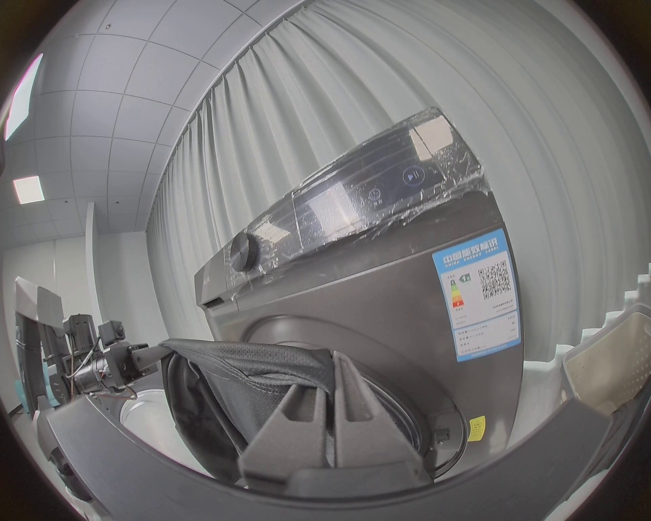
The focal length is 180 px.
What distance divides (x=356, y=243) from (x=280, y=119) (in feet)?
3.45

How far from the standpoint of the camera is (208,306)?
0.38 metres

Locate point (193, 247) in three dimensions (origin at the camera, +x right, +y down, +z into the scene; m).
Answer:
(-1.217, -0.118, 1.384)

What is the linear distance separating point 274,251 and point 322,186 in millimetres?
100

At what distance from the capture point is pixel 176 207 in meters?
1.68

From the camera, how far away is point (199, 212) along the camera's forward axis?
1.28 m

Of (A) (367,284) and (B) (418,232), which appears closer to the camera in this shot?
(B) (418,232)

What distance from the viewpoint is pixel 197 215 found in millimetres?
1301

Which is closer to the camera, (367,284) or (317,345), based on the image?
(367,284)

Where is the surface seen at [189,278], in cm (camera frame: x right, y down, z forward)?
(-140.3, 19.3, 152.8)

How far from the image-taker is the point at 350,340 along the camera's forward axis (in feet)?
0.65

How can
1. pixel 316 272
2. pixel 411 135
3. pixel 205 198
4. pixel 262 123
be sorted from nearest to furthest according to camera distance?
1. pixel 411 135
2. pixel 316 272
3. pixel 262 123
4. pixel 205 198

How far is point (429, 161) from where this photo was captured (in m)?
0.12

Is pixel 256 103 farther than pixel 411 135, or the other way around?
pixel 256 103

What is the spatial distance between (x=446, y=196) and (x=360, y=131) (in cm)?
74.9

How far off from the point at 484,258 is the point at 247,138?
1.36m

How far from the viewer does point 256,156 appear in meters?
0.94

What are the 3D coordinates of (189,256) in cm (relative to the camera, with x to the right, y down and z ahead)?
(-134.0, -3.9, 146.9)

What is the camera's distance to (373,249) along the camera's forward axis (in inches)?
6.41

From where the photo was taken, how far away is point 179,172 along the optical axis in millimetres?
1655

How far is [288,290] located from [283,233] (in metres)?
0.07

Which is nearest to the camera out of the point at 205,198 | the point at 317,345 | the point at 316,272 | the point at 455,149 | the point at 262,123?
the point at 455,149

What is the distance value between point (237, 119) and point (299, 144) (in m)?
0.72
